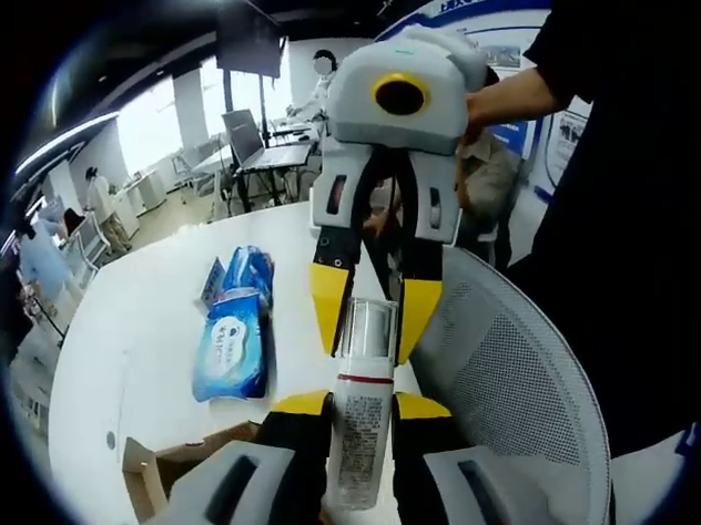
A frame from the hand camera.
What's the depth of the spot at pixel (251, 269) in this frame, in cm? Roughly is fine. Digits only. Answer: 40
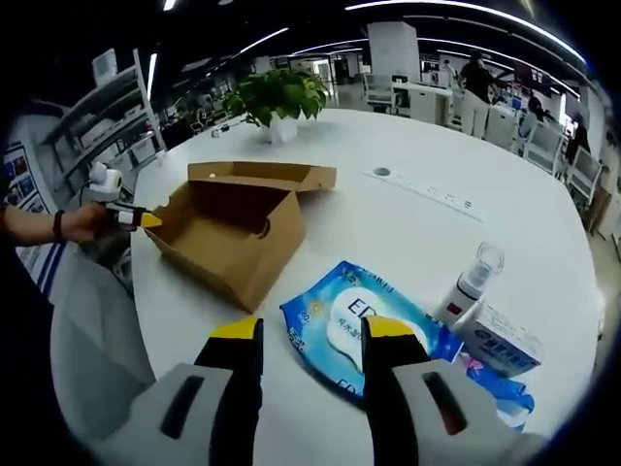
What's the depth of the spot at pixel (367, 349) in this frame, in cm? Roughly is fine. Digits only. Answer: 8
